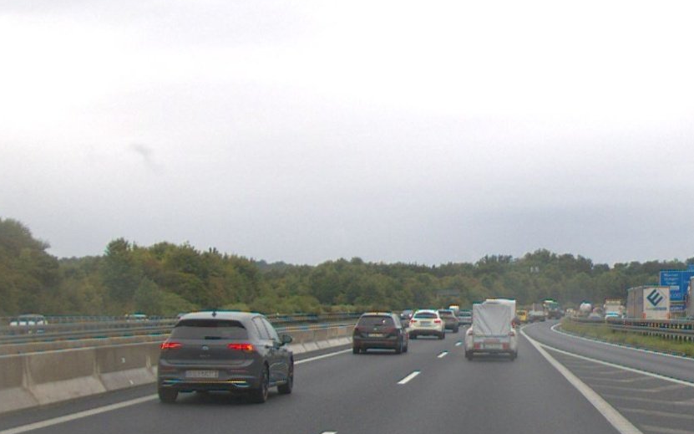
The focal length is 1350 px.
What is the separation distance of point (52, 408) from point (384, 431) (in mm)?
6339

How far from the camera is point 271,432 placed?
57.2 feet

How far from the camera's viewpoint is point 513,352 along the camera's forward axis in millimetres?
43748

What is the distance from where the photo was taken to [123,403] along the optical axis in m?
22.6

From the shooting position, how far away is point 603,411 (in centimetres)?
2078

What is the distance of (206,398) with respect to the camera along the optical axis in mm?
21368

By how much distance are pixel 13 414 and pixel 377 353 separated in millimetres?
29422

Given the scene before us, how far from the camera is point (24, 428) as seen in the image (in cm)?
1796

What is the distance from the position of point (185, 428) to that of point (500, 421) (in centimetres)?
446

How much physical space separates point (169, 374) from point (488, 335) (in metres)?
22.9

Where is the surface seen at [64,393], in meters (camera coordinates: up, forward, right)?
(-2.71, 22.37, -4.48)

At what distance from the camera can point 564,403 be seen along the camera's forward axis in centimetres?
2289

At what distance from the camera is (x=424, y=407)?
71.3ft

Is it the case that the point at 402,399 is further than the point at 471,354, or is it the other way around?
the point at 471,354

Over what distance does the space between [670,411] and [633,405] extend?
3.54 feet

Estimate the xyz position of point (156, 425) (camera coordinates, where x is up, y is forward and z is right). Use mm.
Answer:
(-2654, 18391, -2523)

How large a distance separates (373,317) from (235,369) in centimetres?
2748

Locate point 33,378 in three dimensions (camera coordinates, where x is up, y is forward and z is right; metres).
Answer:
(-2.36, 21.31, -4.72)

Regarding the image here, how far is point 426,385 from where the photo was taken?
27981mm
